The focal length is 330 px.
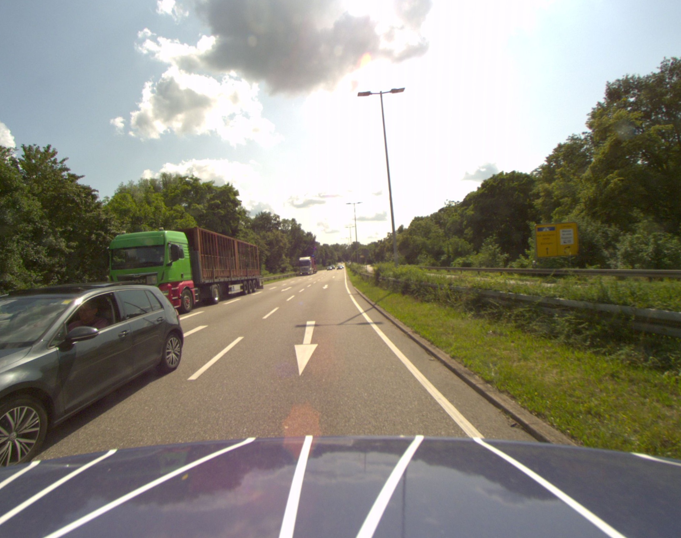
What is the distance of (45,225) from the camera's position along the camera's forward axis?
1453cm

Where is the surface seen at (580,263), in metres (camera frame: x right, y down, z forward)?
(15.60, -0.31, 23.18)

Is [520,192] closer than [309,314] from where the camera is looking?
No

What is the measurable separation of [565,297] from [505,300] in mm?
1307

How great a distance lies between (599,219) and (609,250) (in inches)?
223

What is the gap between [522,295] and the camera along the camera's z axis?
23.1ft

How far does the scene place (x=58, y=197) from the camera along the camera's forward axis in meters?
15.5

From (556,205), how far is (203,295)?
44216 millimetres

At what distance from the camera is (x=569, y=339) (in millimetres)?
5265

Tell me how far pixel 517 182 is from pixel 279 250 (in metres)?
43.6

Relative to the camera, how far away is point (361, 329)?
877 centimetres

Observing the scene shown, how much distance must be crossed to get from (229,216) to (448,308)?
40015 millimetres

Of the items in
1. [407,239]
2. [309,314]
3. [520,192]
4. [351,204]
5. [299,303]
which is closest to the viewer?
[309,314]

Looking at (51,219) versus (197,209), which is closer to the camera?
(51,219)

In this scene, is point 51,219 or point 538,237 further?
point 538,237

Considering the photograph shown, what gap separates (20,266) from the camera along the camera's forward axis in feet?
42.0

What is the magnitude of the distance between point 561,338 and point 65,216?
20.8 metres

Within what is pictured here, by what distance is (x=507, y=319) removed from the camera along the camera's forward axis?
6.87 m

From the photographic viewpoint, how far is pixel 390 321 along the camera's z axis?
9409mm

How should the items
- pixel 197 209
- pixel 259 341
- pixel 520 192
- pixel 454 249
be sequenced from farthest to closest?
pixel 520 192, pixel 454 249, pixel 197 209, pixel 259 341

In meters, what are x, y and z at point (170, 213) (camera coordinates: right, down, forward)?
(-16.05, -5.22, 29.27)

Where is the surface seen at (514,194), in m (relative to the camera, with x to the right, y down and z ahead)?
(31.29, -13.53, 63.35)

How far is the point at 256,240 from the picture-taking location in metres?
54.7
